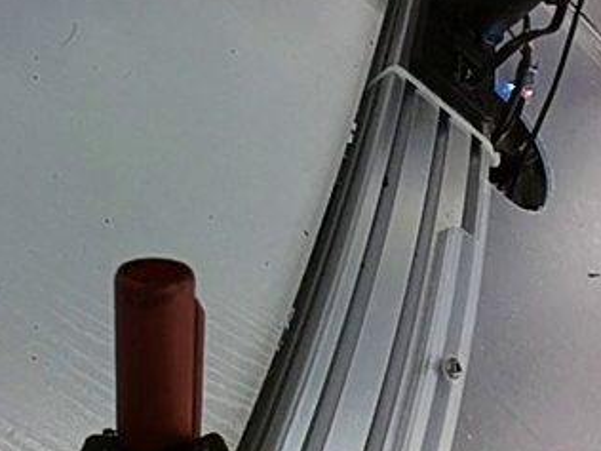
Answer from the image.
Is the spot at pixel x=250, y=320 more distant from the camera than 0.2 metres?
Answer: yes
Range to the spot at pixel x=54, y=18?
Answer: 26.4 centimetres
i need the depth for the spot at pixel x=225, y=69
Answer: 31.5 centimetres
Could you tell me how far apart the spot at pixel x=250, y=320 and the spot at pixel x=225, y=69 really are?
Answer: 12.7 centimetres
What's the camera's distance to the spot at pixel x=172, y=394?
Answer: 8.8 centimetres
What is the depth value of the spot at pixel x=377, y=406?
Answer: 27.8 centimetres
